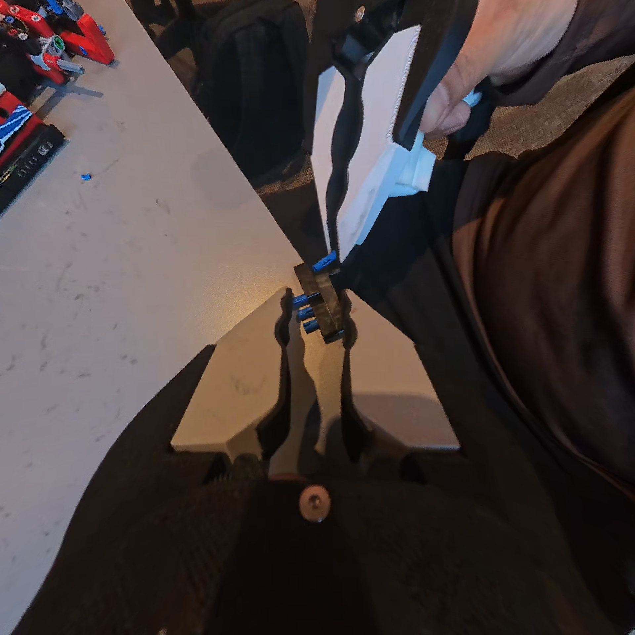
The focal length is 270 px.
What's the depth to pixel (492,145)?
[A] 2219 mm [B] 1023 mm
[B] 1023 mm
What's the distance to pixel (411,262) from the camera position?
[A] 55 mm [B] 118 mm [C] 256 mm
[C] 256 mm
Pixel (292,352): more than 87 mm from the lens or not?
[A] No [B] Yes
[B] Yes
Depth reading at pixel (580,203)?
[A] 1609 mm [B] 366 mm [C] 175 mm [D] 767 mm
[C] 175 mm
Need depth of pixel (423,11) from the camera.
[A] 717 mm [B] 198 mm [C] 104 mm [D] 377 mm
[C] 104 mm
